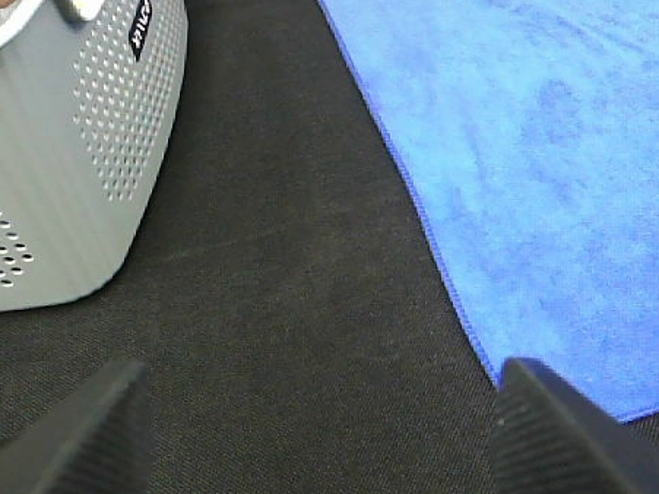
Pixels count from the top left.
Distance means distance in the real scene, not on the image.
Pixel <617, 350> and pixel <3, 76> are 33.9 centimetres apart.
A straight line from pixel <127, 234> to pixel <645, 19> would be 43.5 centimetres long.
In camera coordinates, pixel <3, 76> has a depth of 32.3 centimetres.
In the real scene, pixel <379, 480> and pixel <557, 181> are separated by 23.3 centimetres, point to point.
